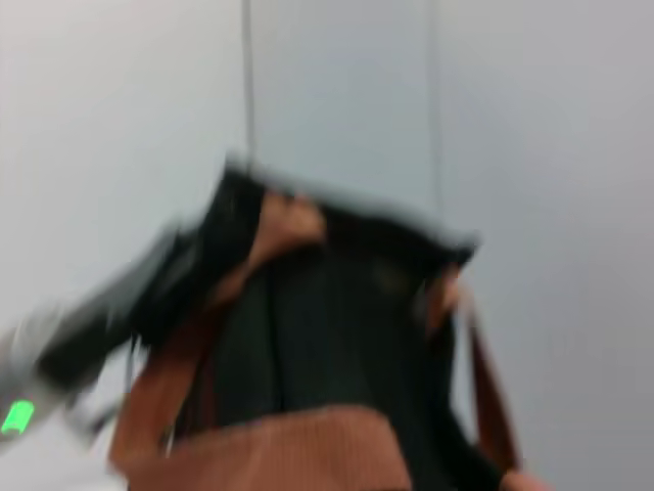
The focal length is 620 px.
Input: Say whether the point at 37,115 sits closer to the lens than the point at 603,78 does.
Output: no
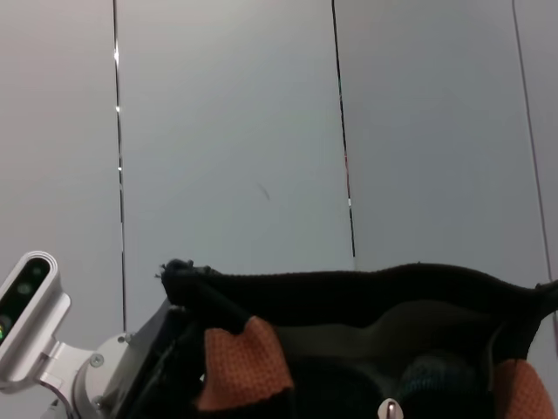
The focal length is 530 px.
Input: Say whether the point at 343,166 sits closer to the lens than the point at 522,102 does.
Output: no
